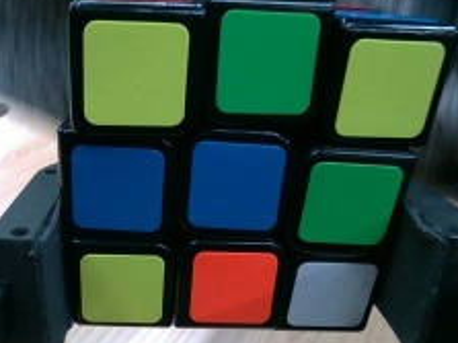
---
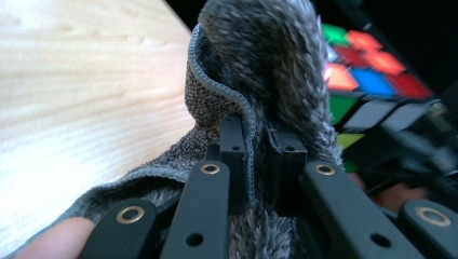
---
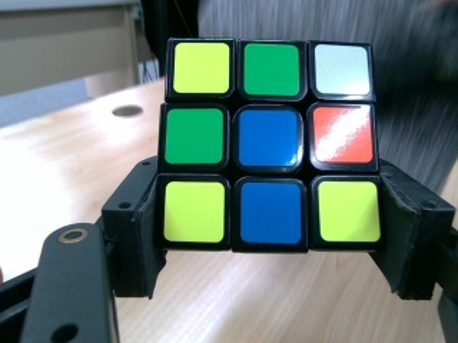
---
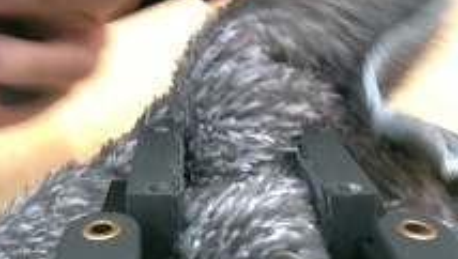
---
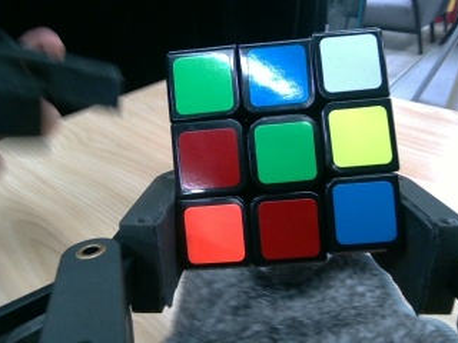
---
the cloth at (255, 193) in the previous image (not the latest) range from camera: 8 cm
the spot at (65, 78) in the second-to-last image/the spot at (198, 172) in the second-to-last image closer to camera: the spot at (198, 172) in the second-to-last image
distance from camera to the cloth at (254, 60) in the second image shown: 9 cm
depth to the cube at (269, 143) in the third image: 8 cm
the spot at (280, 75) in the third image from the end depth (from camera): 8 cm
